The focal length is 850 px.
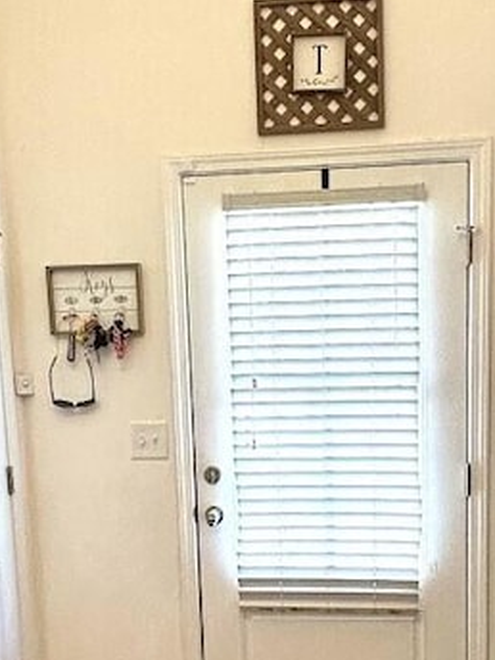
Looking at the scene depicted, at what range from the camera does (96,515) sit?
2.98m

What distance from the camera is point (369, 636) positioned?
9.12 feet

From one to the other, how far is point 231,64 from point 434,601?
6.14ft

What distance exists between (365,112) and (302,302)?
62 centimetres

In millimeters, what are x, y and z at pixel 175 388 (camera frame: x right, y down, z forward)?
(-240, 208, 2903)

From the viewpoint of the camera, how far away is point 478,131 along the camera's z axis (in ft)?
9.10

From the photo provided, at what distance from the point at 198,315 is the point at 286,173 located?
0.54 meters

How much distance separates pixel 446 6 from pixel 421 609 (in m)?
1.91

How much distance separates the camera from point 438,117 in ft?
9.17

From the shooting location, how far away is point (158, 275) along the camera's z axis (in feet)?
9.65

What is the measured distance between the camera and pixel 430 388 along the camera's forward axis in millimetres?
2756

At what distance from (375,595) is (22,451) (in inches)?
52.0

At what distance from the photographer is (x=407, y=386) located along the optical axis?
277cm

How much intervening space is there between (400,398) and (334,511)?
0.44m

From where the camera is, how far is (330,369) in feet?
9.20

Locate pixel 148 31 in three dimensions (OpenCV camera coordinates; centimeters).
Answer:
(-31, -93, 296)

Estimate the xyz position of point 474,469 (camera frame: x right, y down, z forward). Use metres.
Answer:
(0.74, 0.46, 2.72)

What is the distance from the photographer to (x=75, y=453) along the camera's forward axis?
2.99 meters
